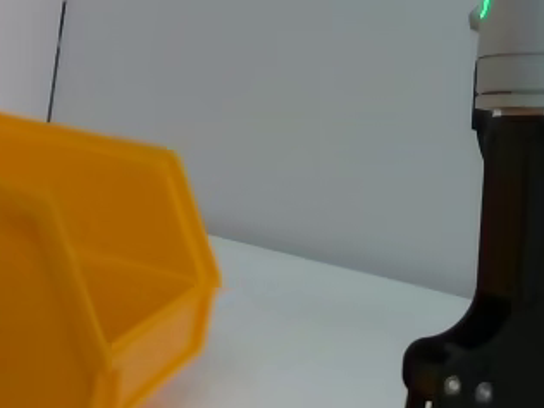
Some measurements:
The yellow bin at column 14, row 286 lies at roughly 408 mm from the camera.
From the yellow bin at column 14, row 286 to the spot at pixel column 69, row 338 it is 30 mm.
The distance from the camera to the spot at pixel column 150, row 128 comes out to 878 mm.
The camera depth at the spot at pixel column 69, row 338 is 406 mm.
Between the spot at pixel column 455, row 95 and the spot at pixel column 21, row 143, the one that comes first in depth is the spot at pixel column 21, row 143.
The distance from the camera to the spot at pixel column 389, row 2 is 813 mm.
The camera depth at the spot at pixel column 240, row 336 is 643 mm.
